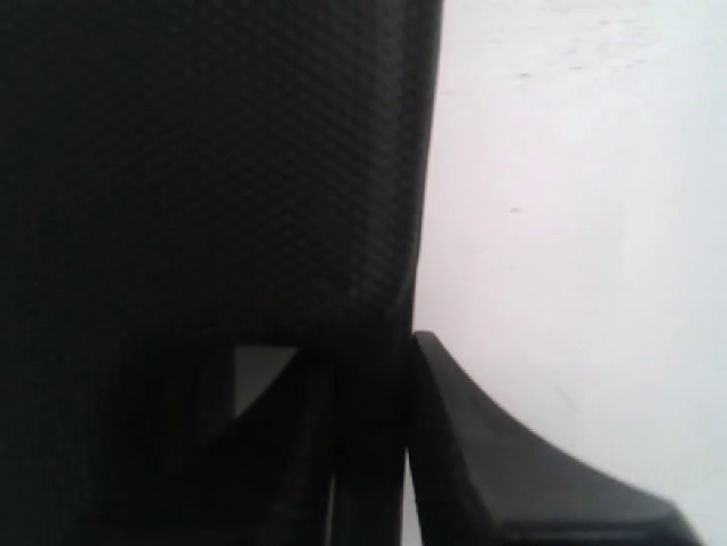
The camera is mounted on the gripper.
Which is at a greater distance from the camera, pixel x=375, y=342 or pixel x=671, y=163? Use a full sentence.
As for pixel x=375, y=342 and pixel x=671, y=163, the farther away is pixel x=671, y=163.
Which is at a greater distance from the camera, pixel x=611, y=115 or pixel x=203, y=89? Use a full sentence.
As for pixel x=611, y=115 and pixel x=203, y=89, the farther away is pixel x=611, y=115.
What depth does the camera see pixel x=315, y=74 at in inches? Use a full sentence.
The distance between the camera and pixel x=315, y=74 comes out to 3.7 inches.
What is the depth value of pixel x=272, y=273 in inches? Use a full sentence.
Pixel x=272, y=273 has a depth from the camera of 3.9 inches.
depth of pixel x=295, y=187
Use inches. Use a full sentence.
The camera sees pixel x=295, y=187 at a depth of 3.8 inches.
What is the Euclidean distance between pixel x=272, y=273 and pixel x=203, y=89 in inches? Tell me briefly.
Straight-line distance, pixel x=272, y=273 to pixel x=203, y=89: 1.3 inches.
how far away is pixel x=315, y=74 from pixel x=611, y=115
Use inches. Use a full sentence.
The straight-line distance between pixel x=611, y=115 and pixel x=315, y=74 is 2.7 inches.
